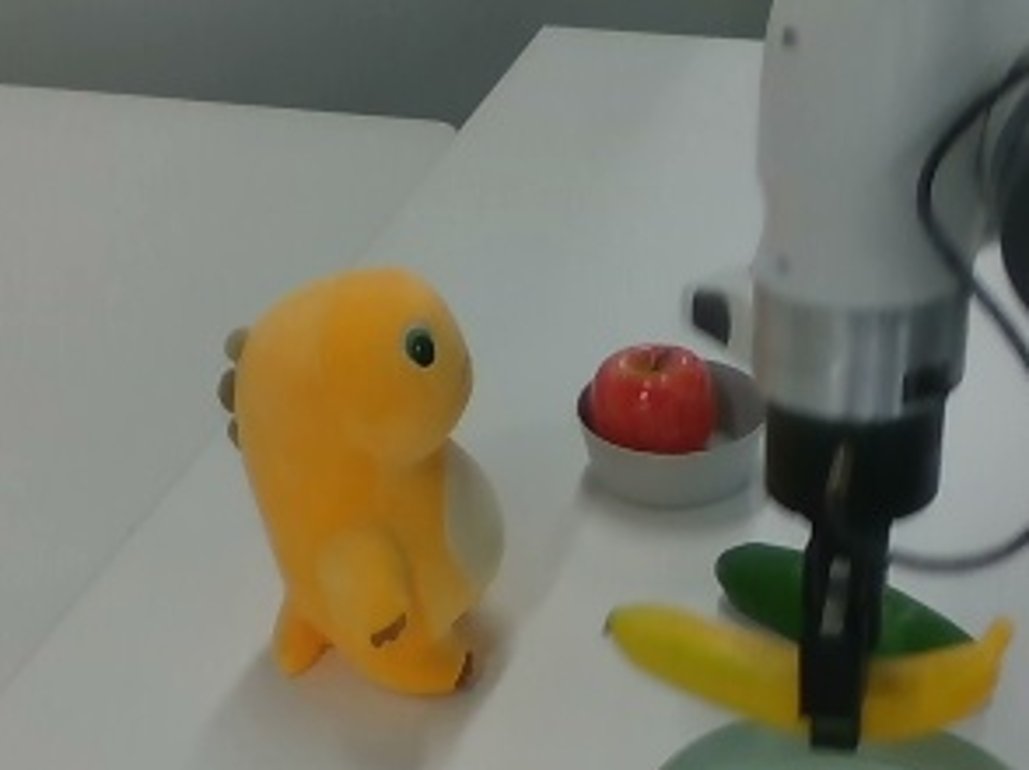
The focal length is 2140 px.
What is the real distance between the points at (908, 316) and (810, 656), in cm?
15.5
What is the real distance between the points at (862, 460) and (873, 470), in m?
0.006
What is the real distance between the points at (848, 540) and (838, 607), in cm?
2.9
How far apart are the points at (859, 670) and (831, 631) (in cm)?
2.9
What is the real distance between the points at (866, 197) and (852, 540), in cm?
15.4
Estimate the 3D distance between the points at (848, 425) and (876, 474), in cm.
2.8
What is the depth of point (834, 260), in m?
0.830
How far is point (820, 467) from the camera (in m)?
0.884
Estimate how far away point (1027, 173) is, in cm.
74.3
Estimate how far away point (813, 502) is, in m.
0.894
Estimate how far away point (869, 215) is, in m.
0.816
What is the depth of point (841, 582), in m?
0.897
